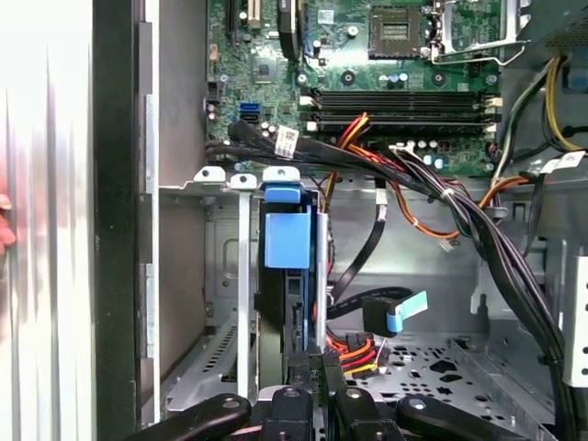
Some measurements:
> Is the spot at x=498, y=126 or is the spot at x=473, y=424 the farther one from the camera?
The spot at x=498, y=126.
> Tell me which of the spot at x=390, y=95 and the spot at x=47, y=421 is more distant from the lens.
The spot at x=47, y=421.
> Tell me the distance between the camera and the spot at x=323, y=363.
140 mm.
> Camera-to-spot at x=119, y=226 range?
159 mm.
